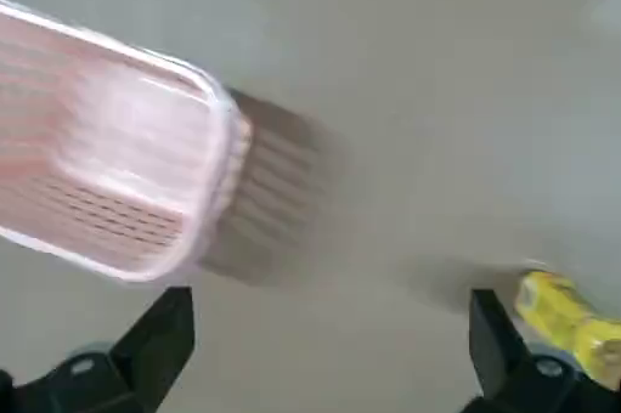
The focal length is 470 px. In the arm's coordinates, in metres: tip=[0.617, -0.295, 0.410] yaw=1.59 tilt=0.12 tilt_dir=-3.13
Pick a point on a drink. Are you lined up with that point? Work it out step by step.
Drink: pixel (576, 324)
Spot straight below the gripper: (358, 183)
Gap right in the picture: about 0.191 m
Gap up in the picture: about -0.109 m
Picture right, in the arm's axes = (cos(yaw), sin(yaw)) = (cos(1.59), sin(1.59)) = (-0.019, 1.000)
Picture up, in the arm's axes = (-sin(yaw), cos(yaw)) = (-1.000, -0.019)
Move = gap right * picture right + gap up * picture up = 0.191 * (-0.019, 1.000) + (-0.109) * (-1.000, -0.019) = (0.105, 0.193) m
Target = tip + move = (0.617, -0.295) + (0.105, 0.193) = (0.722, -0.102) m
Length of the move = sqrt(0.105^2 + 0.193^2) = 0.220 m
Lined up (within 0.02 m)? 0.220 >= 0.02, so no
